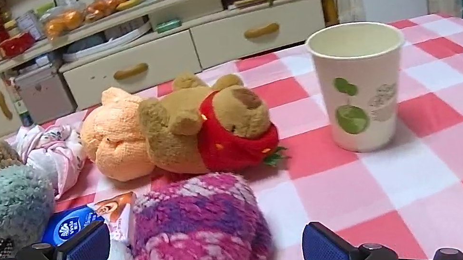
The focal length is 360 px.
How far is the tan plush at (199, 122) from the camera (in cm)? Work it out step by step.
Physical size ≈ 9.0 cm
Edges: (141, 128), (269, 117)
Size in the image = √((269 − 141)² + (128 − 117)²) = 128 px
Distance = focal length × physical size / size in the image = 360 × 9.0 / 128 = 25.3 cm
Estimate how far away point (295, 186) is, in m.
0.24
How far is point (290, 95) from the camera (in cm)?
34.1
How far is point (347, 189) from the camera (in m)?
0.22
